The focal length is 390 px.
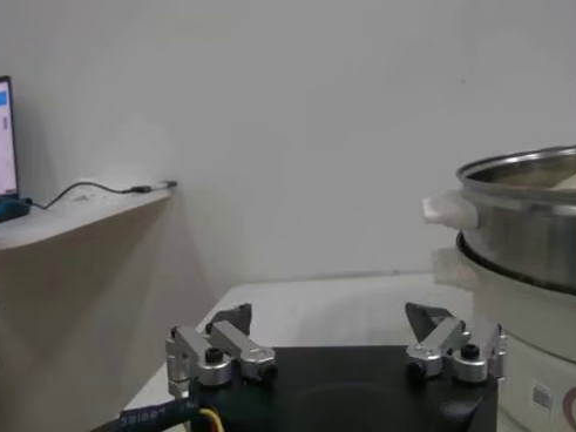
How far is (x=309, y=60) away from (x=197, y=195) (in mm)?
327

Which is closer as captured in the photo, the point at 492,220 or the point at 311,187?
the point at 492,220

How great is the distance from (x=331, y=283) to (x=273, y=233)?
146 mm

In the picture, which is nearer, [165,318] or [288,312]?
[288,312]

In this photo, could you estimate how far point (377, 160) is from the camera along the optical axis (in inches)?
26.68

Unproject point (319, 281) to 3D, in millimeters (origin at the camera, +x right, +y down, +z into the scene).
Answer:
(62, 125, 740)

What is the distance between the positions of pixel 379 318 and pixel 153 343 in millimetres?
560

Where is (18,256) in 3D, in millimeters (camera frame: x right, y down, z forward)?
(-611, 92, 901)

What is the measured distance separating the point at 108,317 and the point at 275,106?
1.981 feet

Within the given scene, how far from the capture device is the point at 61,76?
0.77m

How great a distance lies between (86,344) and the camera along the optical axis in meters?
0.92

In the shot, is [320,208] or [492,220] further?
[320,208]

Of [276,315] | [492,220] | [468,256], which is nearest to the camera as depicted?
[492,220]

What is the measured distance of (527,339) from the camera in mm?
290

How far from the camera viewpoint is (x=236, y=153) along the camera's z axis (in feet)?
2.40

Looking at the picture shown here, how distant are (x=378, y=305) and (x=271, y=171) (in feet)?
1.01

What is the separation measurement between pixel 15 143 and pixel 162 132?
29.7 cm

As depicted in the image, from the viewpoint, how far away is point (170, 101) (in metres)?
0.73

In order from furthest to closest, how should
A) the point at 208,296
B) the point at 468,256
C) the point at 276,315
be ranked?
the point at 208,296, the point at 276,315, the point at 468,256

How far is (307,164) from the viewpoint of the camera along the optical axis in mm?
706

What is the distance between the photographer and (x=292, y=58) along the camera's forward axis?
2.193 ft

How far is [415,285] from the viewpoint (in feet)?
2.14

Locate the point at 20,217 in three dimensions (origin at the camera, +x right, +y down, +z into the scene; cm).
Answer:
(-40.2, 0.3, 59.9)
